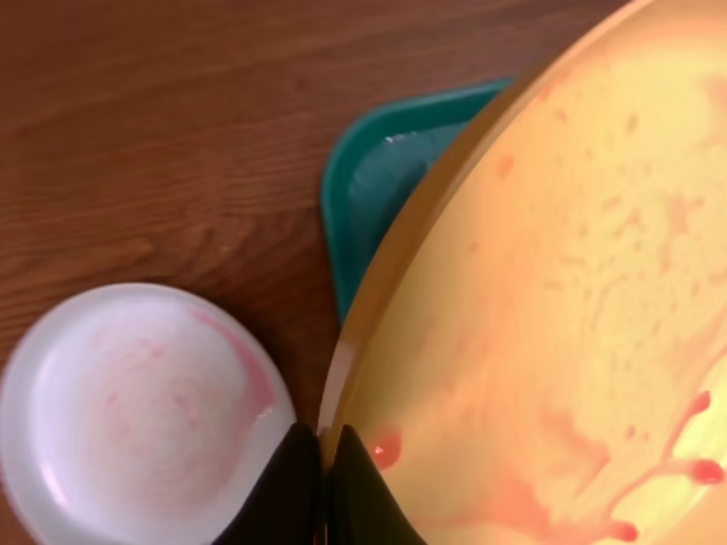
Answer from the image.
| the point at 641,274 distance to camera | 0.120 m |
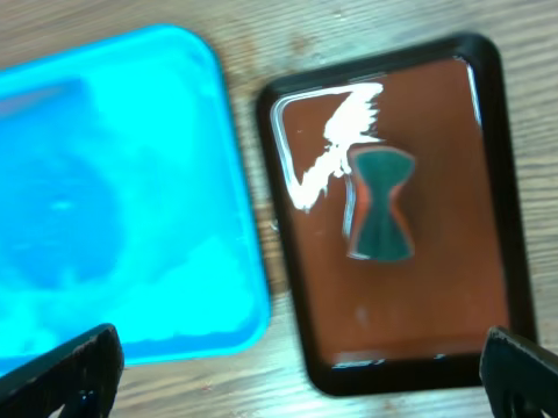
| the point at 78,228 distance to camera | 0.395 m |
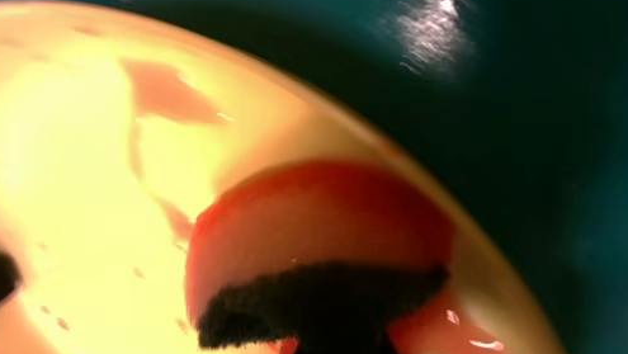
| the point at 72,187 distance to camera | 0.119 m |
